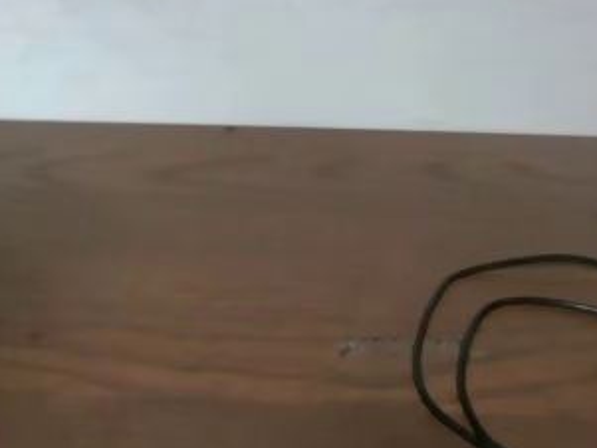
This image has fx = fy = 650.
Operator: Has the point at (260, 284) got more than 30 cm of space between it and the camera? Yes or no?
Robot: yes
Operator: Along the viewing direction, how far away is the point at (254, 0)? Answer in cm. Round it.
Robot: About 56 cm.
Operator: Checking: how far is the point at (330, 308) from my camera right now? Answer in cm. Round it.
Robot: That's 39 cm.
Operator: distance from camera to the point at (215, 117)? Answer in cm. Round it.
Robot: That's 62 cm.
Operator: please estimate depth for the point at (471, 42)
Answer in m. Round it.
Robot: It's about 0.57 m away.
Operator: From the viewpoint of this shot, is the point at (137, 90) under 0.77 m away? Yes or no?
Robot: yes
